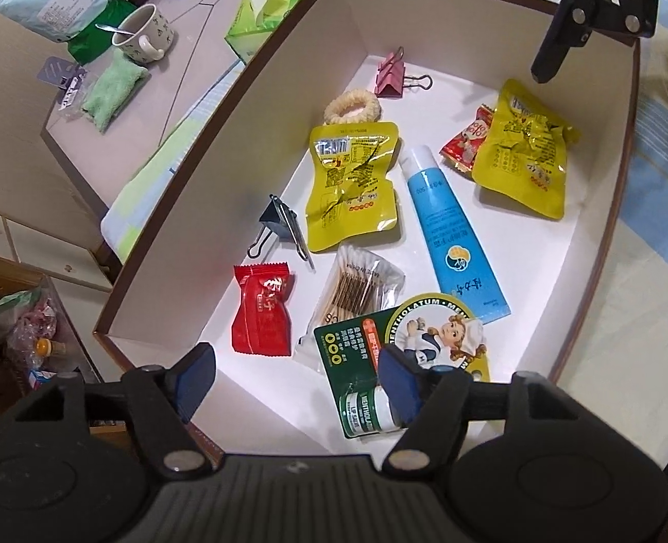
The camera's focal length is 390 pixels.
- How far off is the green tissue pack at column 278, row 0 from whoever took this picture?
- 31.7 cm
- Find the real distance, not the image one, between the bench at column 196, row 36 and the red candy packet at column 261, row 309.
- 43.5 cm
- Which of the pink binder clip at column 394, row 76 and the blue tube at column 450, row 233 is at the front, depth-wise?
- the blue tube
- Hey, which is nearer the camera, the dark binder clip at column 278, row 228 or the box at column 211, row 134?
- the box
